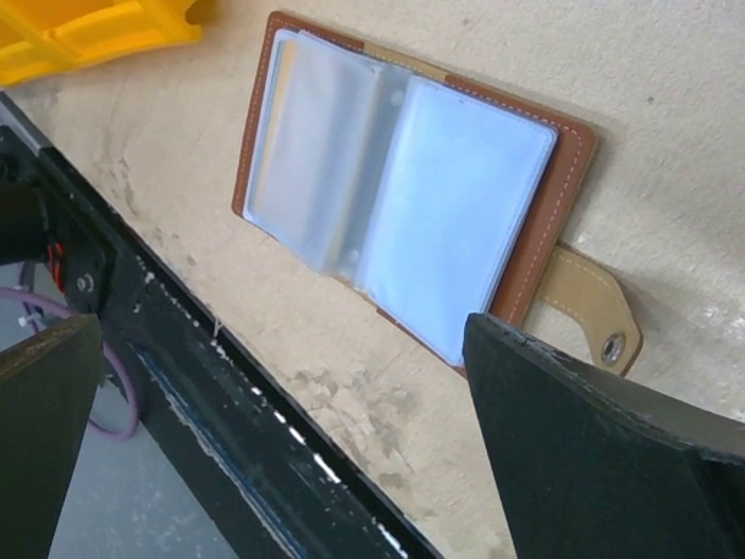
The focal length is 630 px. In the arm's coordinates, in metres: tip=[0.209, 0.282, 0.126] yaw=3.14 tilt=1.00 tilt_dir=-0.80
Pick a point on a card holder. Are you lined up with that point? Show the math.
Card holder: at (405, 186)
Going straight down, the gripper lands at: (498, 263)
Error right in the image ≈ -0.039 m
Error up in the image ≈ 0.024 m
Image right, in the arm's axes = (cos(yaw), sin(yaw)) = (cos(3.14), sin(3.14)) = (-1.000, 0.002)
Image up, in the arm's axes = (-sin(yaw), cos(yaw)) = (-0.002, -1.000)
Move = error right · image right + error up · image up = -0.039 · (-1.000, 0.002) + 0.024 · (-0.002, -1.000) = (0.039, -0.024) m
Goal = tip + move = (0.209, 0.282) + (0.039, -0.024) = (0.248, 0.258) m
Length of the move = √(0.039² + (-0.024)²) = 0.046 m
Lined up (within 0.02 m)? 0.046 ≥ 0.02, so no
